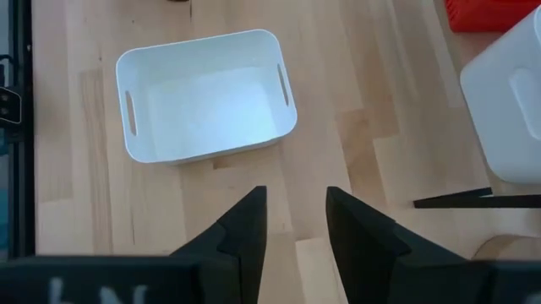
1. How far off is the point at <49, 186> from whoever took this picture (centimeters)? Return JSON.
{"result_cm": 36.0}
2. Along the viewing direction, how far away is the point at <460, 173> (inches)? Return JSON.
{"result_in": 16.2}
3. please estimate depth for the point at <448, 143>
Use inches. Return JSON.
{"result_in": 16.5}
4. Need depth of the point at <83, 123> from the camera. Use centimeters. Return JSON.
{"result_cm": 37.7}
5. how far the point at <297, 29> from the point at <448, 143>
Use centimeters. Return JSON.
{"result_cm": 29.4}
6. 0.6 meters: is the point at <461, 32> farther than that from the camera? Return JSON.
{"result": false}
